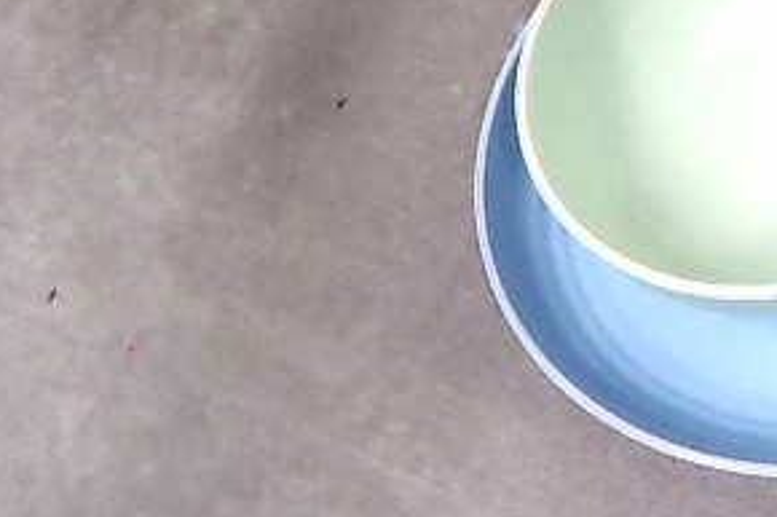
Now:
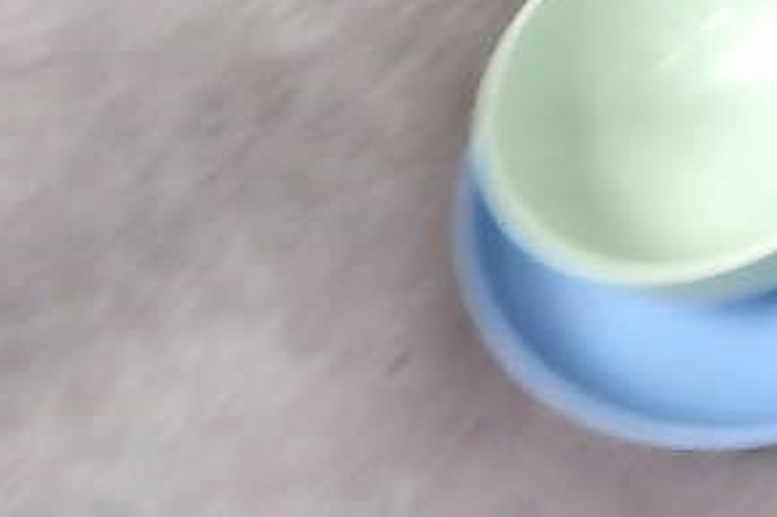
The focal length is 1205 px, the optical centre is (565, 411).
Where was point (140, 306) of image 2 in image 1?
out of view
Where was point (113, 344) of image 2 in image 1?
out of view
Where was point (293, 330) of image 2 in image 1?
out of view
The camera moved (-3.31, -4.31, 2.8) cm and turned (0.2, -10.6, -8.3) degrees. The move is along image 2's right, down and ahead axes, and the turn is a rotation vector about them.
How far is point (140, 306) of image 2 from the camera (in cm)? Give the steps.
Match in image 1: out of view, so can't triangulate
Estimated depth ≈ 49.1 cm
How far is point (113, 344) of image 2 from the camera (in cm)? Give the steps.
Match in image 1: out of view, so can't triangulate
Estimated depth ≈ 48.9 cm
